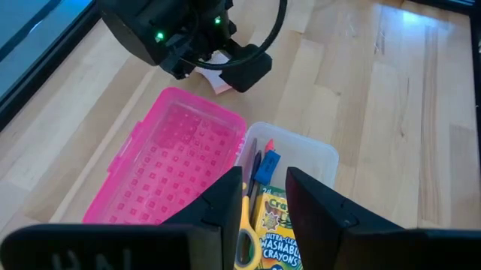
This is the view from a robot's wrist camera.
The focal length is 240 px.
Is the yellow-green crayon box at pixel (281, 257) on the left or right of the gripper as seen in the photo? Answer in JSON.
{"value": "right"}
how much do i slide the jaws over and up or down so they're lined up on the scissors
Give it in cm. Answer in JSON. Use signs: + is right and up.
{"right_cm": -0.7, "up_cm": -14.5}
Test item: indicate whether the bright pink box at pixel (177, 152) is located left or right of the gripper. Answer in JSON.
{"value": "left"}
